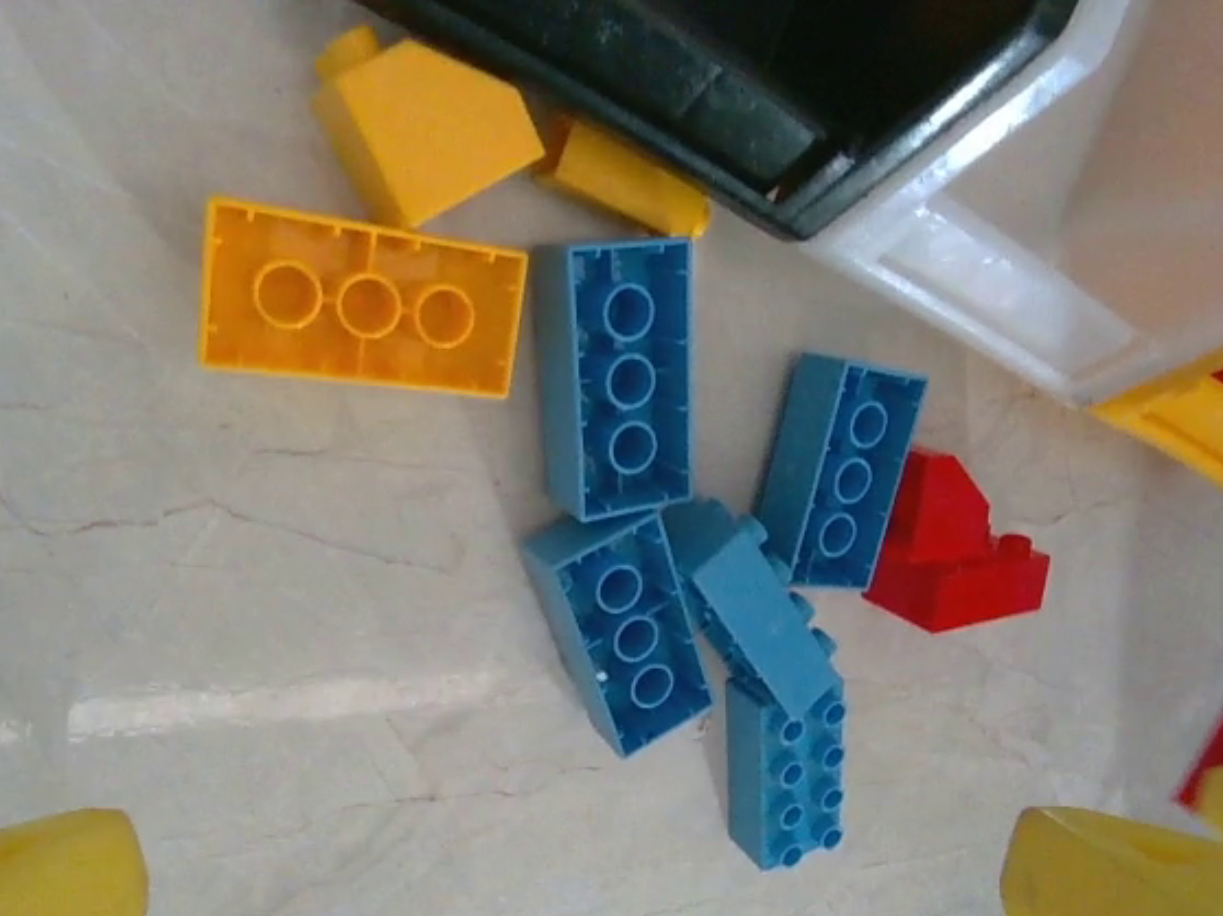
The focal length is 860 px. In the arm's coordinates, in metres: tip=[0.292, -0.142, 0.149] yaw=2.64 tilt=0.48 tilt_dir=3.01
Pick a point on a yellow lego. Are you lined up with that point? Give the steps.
Yellow lego: at (426, 130)
Where the gripper would land: (330, 538)
Offset right in the picture ≈ 0.019 m
Offset up in the picture ≈ 0.087 m
Picture right, in the arm's axes = (cos(yaw), sin(yaw)) = (cos(2.64), sin(2.64)) = (-0.877, 0.481)
Picture up, in the arm's axes = (-sin(yaw), cos(yaw)) = (-0.481, -0.877)
Move = offset right × picture right + offset up × picture up = 0.019 × (-0.877, 0.481) + 0.087 × (-0.481, -0.877) = (-0.059, -0.067) m
Target = tip + move = (0.292, -0.142) + (-0.059, -0.067) = (0.233, -0.209) m
Distance to move = √((-0.059)² + (-0.067)²) = 0.089 m
Lined up (within 0.02 m)? 0.089 ≥ 0.02, so no
